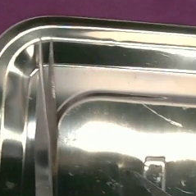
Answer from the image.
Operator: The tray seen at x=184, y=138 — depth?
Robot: roughly 17.4 cm
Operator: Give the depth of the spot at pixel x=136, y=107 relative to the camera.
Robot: roughly 17.3 cm
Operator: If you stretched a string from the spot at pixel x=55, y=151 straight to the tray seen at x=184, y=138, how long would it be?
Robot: roughly 6.9 cm
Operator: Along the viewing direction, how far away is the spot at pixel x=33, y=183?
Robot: roughly 16.2 cm
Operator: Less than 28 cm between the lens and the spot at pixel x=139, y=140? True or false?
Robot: true
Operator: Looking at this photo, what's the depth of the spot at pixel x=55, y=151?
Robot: roughly 16.6 cm
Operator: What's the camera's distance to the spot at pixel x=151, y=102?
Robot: roughly 17.4 cm
